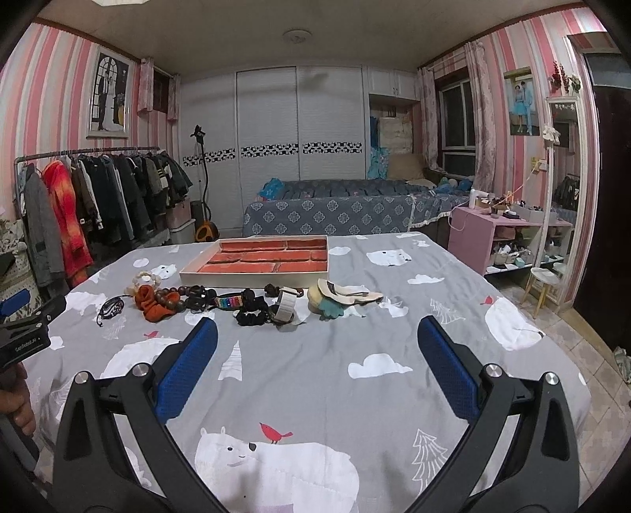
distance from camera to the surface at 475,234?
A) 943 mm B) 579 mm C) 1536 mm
C)
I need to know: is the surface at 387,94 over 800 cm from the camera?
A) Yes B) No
B)
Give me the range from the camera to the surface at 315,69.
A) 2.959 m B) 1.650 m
A)
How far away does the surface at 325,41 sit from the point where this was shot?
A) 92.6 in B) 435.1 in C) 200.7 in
A)
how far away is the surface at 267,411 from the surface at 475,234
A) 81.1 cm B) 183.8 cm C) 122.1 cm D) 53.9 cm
B)
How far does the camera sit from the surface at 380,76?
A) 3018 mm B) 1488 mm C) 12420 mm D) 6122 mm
A)
